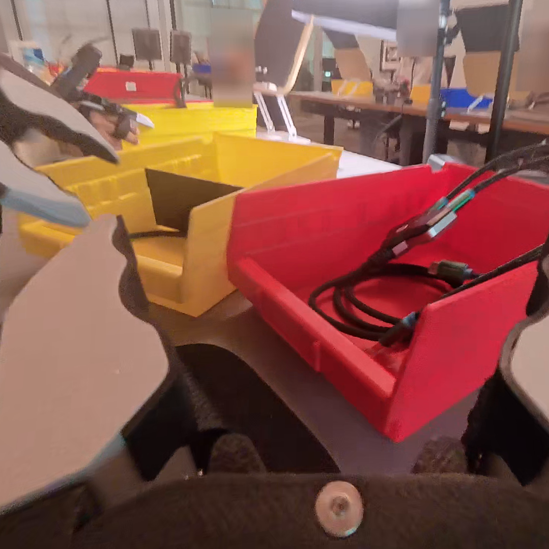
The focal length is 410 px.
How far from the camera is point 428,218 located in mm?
361

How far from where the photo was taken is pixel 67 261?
0.105 meters

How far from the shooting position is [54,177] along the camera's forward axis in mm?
441

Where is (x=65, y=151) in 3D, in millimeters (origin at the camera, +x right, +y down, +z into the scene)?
(-342, -217, 740)

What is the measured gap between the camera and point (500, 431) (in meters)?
0.070

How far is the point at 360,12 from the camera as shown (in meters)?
0.690

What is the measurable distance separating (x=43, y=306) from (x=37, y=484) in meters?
0.039

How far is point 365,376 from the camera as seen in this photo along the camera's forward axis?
22.5cm

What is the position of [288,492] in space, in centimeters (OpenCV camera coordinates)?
(0.3, 2.7, 5.5)

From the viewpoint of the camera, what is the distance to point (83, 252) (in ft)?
0.352

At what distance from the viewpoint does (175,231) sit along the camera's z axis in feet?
1.775

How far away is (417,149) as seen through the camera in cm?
260.5

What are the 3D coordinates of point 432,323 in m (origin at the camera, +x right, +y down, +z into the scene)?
(0.079, 0.023, 0.193)
